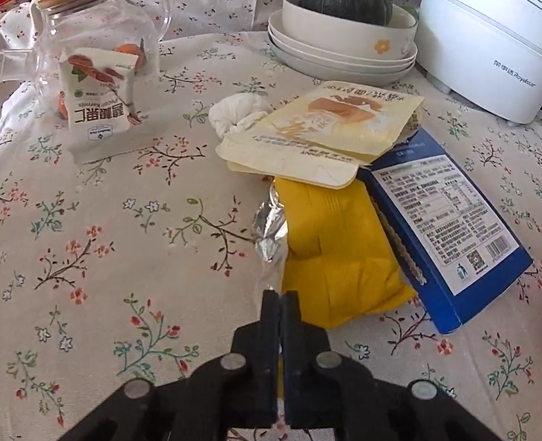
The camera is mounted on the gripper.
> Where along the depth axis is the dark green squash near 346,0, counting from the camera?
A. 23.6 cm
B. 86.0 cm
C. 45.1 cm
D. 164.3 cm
A.
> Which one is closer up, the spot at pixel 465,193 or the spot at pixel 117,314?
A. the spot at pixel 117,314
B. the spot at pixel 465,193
A.
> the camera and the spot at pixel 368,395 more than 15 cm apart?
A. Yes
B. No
B.
